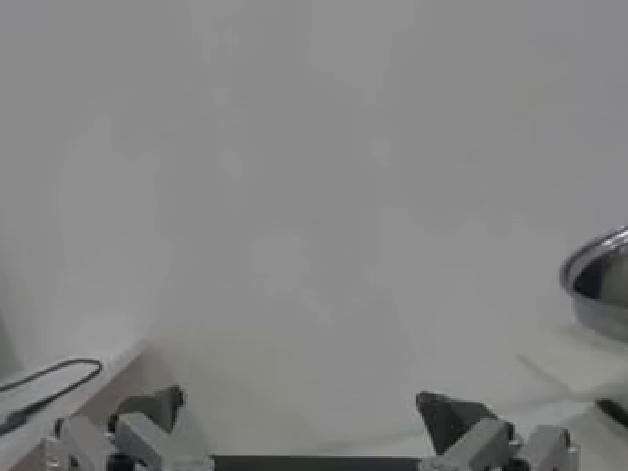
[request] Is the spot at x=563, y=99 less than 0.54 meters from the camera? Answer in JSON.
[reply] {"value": false}
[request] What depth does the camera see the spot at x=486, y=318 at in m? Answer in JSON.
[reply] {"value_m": 0.701}
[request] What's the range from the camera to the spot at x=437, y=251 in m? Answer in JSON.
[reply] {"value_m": 0.707}
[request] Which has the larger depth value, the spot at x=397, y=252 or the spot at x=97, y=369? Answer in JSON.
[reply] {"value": "spot at x=397, y=252"}
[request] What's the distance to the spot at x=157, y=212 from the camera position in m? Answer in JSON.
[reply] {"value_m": 0.756}
